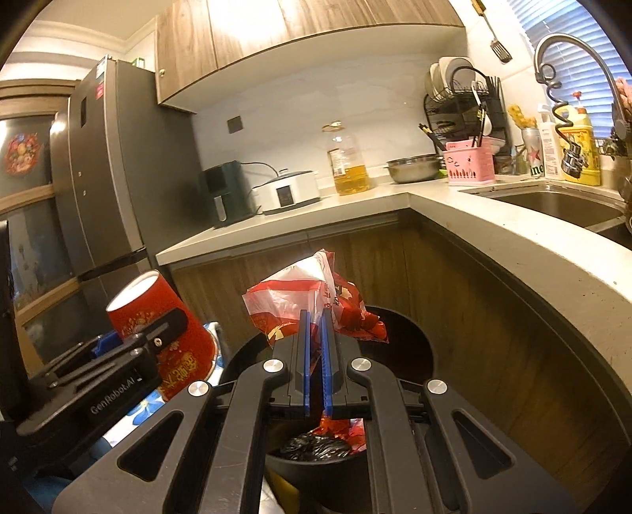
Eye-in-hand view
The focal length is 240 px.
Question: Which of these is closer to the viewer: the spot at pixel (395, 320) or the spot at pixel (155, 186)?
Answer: the spot at pixel (395, 320)

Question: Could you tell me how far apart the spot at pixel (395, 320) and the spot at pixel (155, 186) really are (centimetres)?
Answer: 108.8cm

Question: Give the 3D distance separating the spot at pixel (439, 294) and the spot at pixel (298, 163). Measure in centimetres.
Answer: 95.1cm

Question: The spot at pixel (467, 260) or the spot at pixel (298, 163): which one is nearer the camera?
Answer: the spot at pixel (467, 260)

